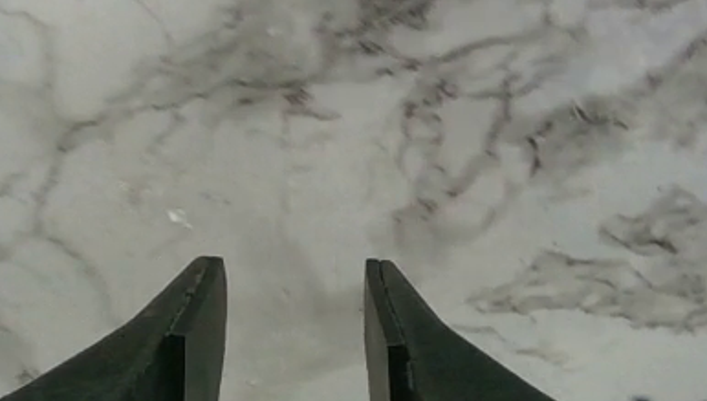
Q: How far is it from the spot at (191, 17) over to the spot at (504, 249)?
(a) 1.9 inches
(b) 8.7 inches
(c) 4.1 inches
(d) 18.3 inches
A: (c)
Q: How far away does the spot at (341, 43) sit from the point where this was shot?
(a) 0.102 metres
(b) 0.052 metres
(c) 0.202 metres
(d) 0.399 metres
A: (c)
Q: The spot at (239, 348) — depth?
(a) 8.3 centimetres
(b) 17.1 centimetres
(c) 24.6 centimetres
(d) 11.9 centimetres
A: (c)
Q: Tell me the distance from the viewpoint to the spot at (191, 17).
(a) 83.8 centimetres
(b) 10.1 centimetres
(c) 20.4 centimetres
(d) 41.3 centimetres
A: (c)
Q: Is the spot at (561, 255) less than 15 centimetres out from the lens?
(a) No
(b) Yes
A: (a)
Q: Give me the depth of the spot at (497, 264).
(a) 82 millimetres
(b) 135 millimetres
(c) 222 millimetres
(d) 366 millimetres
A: (c)
